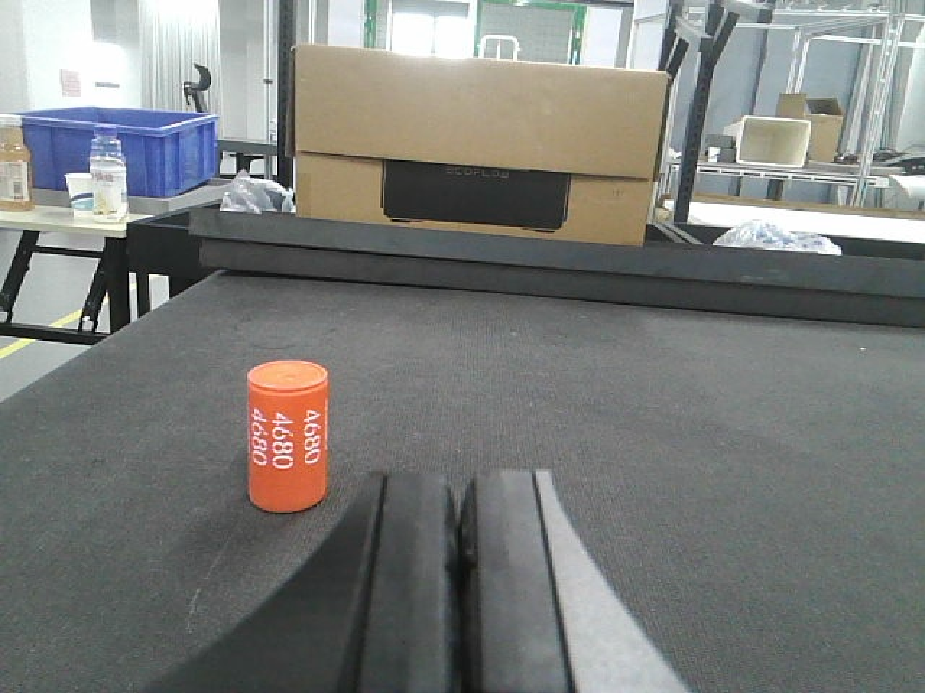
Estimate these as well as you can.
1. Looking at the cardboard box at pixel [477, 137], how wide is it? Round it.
8 inches
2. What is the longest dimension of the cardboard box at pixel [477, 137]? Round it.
18 inches
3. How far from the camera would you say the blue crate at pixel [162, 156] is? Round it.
59 inches
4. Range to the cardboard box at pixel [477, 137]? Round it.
35 inches
